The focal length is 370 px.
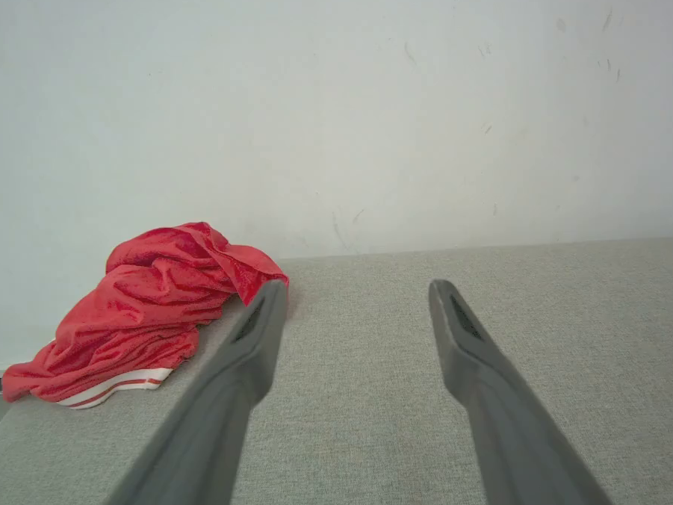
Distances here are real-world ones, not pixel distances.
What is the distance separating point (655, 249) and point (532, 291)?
8.35 inches

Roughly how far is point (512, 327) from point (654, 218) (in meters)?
0.49

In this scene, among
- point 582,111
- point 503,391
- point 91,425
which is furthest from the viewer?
point 582,111

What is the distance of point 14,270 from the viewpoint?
705mm

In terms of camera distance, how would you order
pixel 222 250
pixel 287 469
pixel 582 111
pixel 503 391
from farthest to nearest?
pixel 582 111 > pixel 222 250 > pixel 287 469 > pixel 503 391

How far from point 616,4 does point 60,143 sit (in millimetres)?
809

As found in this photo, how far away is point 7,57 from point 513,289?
0.71 metres

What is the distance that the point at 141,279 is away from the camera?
33.3 cm

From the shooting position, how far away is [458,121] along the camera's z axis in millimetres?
518

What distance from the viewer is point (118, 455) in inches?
10.43

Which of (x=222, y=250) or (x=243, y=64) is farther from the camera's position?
(x=243, y=64)

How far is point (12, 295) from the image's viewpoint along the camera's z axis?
29.04 inches

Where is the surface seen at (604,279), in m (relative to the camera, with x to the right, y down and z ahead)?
(0.284, 0.029, 0.365)

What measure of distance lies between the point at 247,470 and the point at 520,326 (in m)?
0.24

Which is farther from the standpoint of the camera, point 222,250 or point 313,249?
point 313,249

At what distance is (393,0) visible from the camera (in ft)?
1.46

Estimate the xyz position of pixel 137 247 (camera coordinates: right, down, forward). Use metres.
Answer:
(-0.188, -0.004, 0.363)

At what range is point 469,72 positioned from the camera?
0.48m

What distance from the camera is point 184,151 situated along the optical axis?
568 mm

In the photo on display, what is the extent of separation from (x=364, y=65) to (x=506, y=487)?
52.2cm

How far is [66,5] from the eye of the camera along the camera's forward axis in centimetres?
47.1

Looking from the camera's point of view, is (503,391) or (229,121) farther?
(229,121)

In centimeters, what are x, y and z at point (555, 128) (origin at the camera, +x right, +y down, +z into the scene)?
(32.5, -18.5, 51.1)
